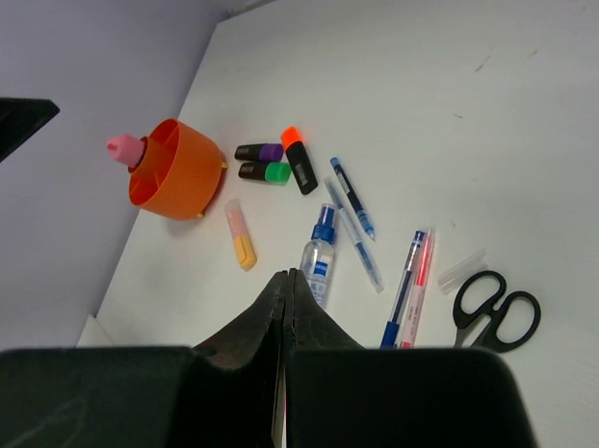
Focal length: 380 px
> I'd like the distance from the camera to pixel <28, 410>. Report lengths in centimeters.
Somewhere near 3.1 centimeters.
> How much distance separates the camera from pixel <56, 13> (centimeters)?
Close to 66.9 centimeters.
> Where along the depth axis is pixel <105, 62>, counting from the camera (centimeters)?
Roughly 73.2 centimeters from the viewpoint.
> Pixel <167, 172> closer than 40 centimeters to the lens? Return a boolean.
false
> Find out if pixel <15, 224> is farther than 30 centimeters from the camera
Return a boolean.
true
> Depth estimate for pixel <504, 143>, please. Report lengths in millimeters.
Pixel <504, 143> sits about 314 millimeters away.
